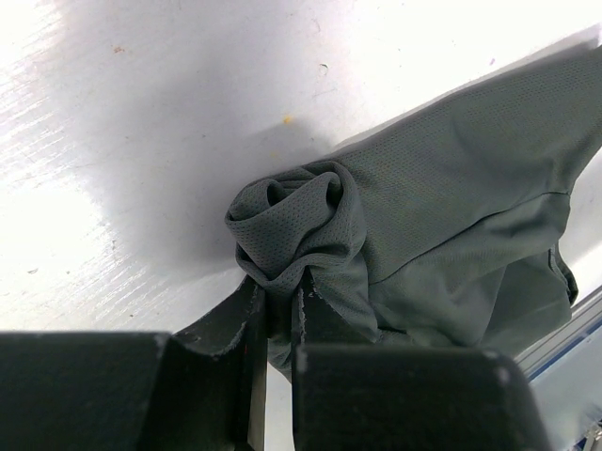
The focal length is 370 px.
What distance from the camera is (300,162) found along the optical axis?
0.464 ft

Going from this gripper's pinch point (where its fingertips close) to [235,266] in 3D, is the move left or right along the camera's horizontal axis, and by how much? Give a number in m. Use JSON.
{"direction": "left", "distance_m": 0.021}

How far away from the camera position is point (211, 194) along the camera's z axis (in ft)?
0.436

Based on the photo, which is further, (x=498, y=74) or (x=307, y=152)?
(x=498, y=74)

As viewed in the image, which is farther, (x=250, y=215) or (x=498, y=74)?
(x=498, y=74)

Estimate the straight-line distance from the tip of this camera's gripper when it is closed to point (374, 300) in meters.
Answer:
0.062

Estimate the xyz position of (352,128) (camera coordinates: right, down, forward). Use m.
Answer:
(0.021, -0.039, 0.144)

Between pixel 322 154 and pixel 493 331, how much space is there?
0.198 m

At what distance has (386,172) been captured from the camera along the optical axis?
15.7 centimetres

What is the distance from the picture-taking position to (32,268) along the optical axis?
4.72 inches

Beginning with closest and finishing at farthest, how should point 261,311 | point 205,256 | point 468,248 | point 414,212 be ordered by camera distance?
point 261,311 < point 205,256 < point 414,212 < point 468,248

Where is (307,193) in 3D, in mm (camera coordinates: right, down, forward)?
(3, -12, 131)

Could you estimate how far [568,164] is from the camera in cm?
20.8

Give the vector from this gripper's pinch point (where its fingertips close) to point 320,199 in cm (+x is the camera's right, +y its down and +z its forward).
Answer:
(1.3, -2.8, -1.6)

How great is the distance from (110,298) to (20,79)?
0.078m

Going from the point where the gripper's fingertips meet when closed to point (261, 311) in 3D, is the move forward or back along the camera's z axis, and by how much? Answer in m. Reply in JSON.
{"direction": "back", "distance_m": 0.054}

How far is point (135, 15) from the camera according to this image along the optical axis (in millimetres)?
98

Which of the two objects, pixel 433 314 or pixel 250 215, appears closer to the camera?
pixel 250 215

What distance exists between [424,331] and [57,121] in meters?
0.200

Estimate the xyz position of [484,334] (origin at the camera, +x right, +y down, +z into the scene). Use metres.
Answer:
(0.130, 0.075, 0.256)

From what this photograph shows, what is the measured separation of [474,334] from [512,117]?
0.132 metres

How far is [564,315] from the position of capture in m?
0.271

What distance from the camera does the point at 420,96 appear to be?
149 mm

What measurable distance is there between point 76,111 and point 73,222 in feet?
0.118

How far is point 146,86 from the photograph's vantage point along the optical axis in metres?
0.107

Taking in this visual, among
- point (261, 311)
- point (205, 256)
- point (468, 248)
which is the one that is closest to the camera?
point (261, 311)

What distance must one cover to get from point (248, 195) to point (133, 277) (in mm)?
54
